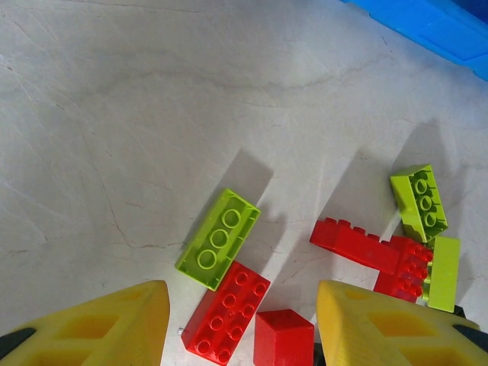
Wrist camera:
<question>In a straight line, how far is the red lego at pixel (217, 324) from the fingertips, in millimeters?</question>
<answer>116 millimeters</answer>
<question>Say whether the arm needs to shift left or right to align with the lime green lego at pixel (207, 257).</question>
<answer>left</answer>
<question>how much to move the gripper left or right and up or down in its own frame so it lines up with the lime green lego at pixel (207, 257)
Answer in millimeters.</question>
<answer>left by 22 millimeters, down by 61 millimeters</answer>
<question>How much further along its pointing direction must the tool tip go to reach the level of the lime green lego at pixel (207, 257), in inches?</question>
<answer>3.6 inches</answer>
